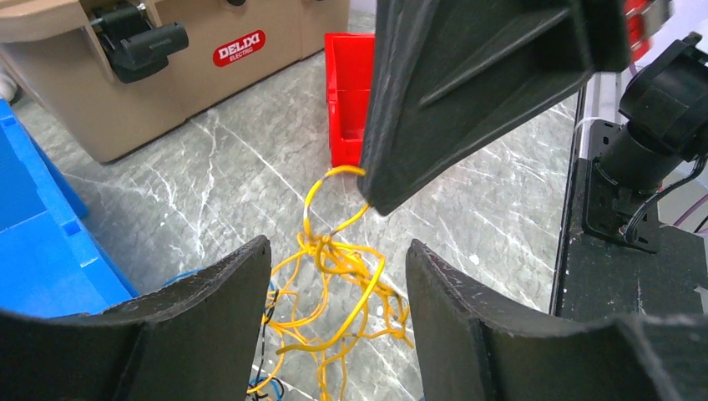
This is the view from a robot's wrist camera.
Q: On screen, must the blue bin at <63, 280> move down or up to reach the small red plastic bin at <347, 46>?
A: Up.
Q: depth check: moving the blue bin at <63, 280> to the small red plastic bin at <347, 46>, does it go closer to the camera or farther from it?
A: Farther.
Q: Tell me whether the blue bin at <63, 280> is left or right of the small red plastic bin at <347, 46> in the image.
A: Left.
